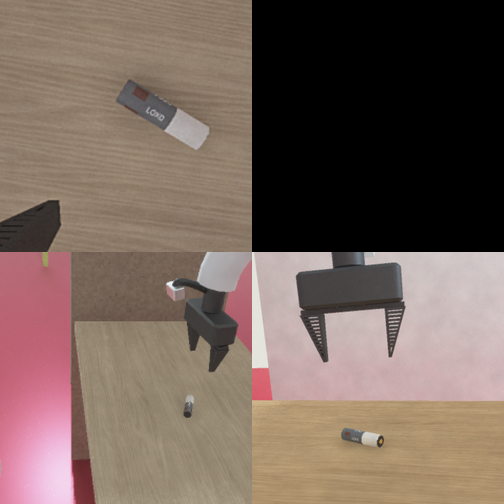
[request] How far is the battery at pixel (163, 114) from me, looking through this camera? [centimetres]
[reply] About 25.4 centimetres.
[request] Say the depth of the point at (133, 165). [centimetres]
[reply] About 28.7 centimetres.
[request] how far the battery at pixel (163, 114) from the point at (133, 165)
[centimetres]
[reply] About 5.2 centimetres.
[request] Could you work out the distance between the point at (63, 171) and the point at (91, 227)? [centimetres]
[reply] About 4.9 centimetres.
